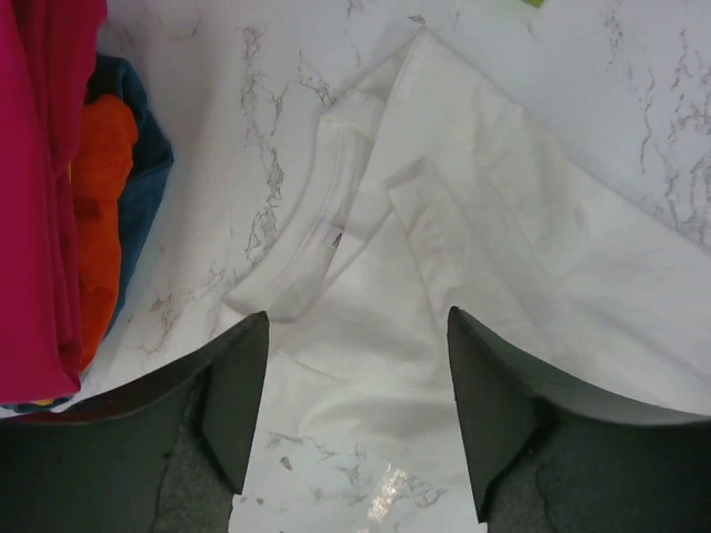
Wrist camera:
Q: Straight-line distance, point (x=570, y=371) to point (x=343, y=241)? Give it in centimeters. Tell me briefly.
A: The direct distance between point (x=570, y=371) and point (x=343, y=241) works out to 17.9 centimetres.
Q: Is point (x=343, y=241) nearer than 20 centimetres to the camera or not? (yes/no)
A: No
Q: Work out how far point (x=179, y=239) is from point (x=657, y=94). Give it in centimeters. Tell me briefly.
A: The 3D distance between point (x=179, y=239) and point (x=657, y=94) comes to 33.9 centimetres.
